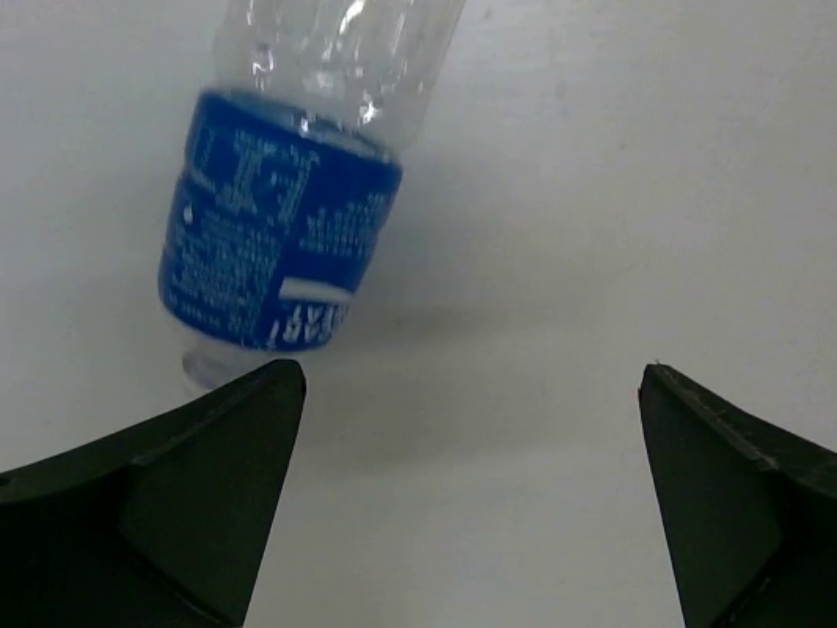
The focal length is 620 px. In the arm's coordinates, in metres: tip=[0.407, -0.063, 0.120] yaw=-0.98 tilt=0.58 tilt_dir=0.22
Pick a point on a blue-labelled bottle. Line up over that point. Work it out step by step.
Blue-labelled bottle: pixel (283, 240)
Spot straight below the gripper: (417, 257)
Error right in the image: about -0.045 m
Error up in the image: about 0.025 m
Image right, in the arm's axes = (cos(yaw), sin(yaw)) = (cos(-0.98), sin(-0.98)) = (0.557, -0.830)
Image up, in the arm's axes = (-sin(yaw), cos(yaw)) = (0.830, 0.557)
Move = error right * image right + error up * image up = -0.045 * (0.557, -0.830) + 0.025 * (0.830, 0.557) = (-0.004, 0.051) m
Goal = tip + move = (0.407, -0.063) + (-0.004, 0.051) = (0.403, -0.012) m
Length of the move = sqrt((-0.004)^2 + 0.051^2) = 0.051 m
Lined up before the move (within 0.02 m)? 0.051 >= 0.02, so no
